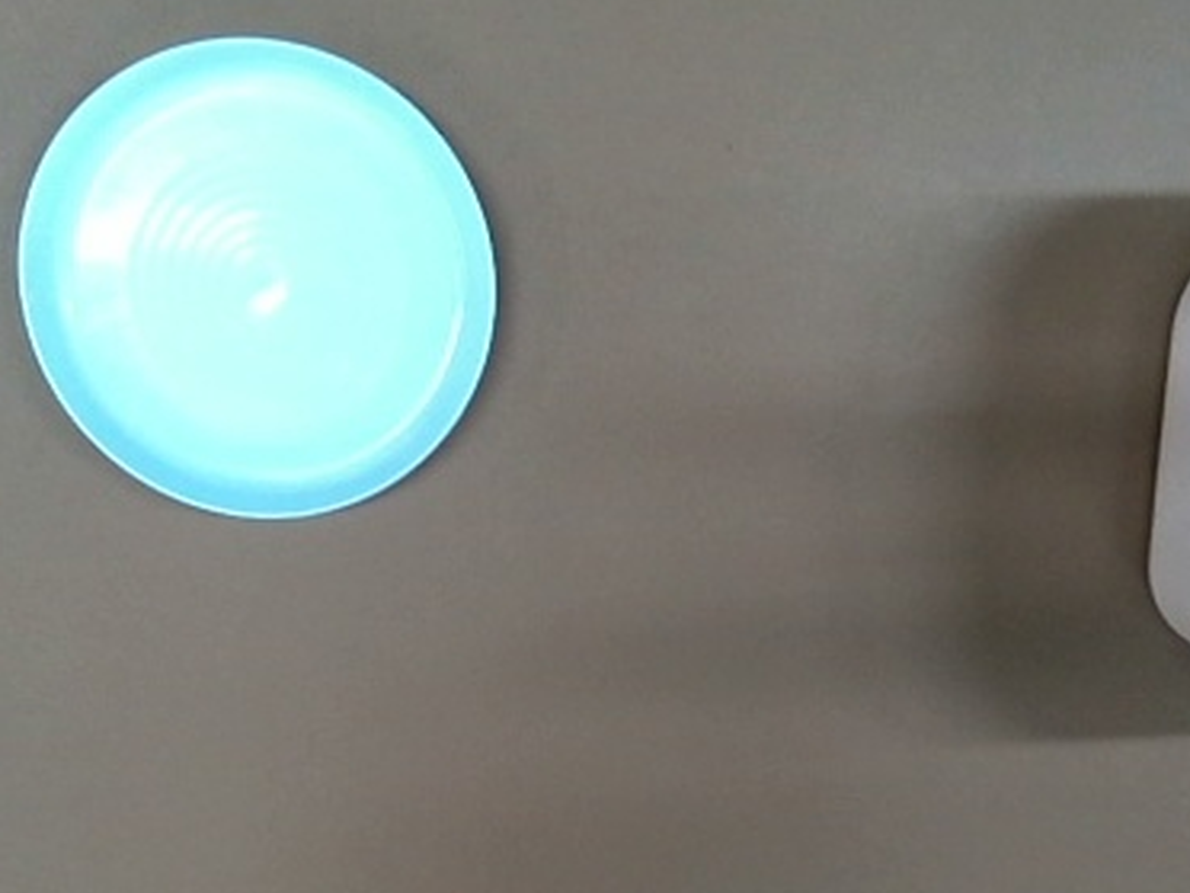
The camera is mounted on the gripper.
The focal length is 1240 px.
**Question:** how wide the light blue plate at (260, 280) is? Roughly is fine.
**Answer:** Approximately 0.19 metres

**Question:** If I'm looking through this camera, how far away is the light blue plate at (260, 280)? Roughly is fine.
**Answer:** Approximately 0.50 metres

